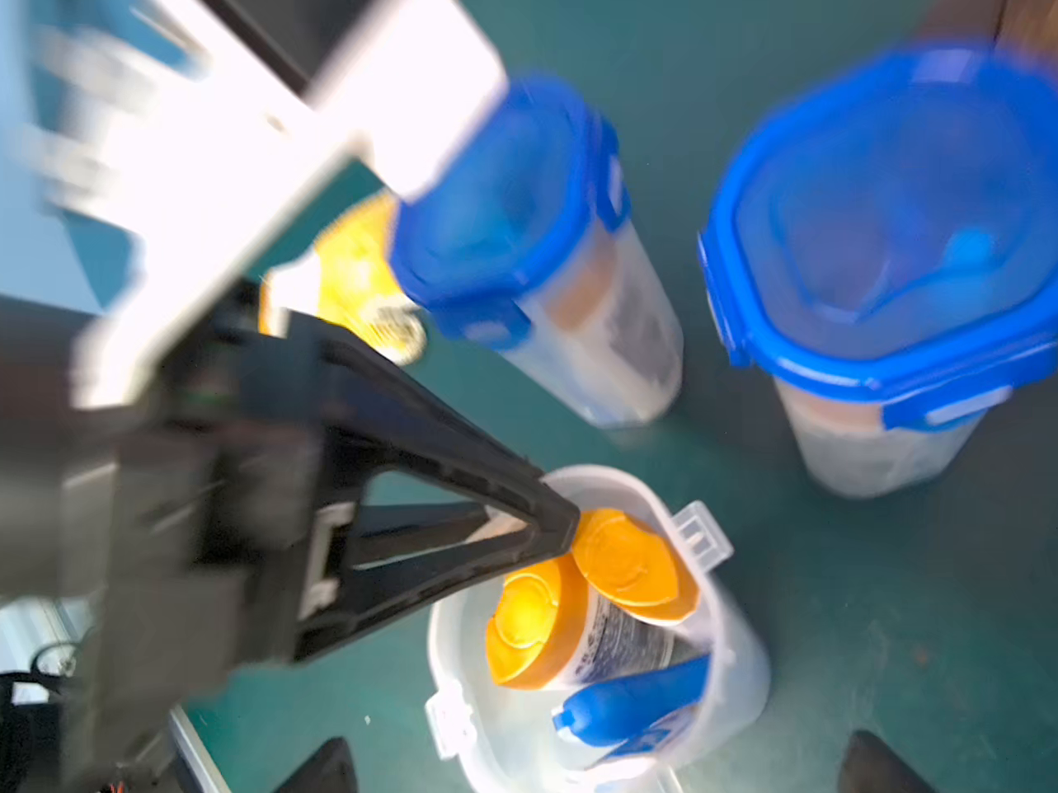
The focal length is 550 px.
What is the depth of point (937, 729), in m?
0.223
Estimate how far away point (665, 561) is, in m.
0.167
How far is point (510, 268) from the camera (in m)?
0.187
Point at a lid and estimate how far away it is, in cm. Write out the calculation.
Position in the image: (910, 235)
Edge pixels: (846, 399), (985, 50)
Size in the image = sqrt((985 - 846)^2 + (399 - 50)^2) = 376 px
Physical size: about 9.5 cm
Distance from the camera = focal length * physical size / size in the image = 550 * 9.5 / 376 = 13.9 cm
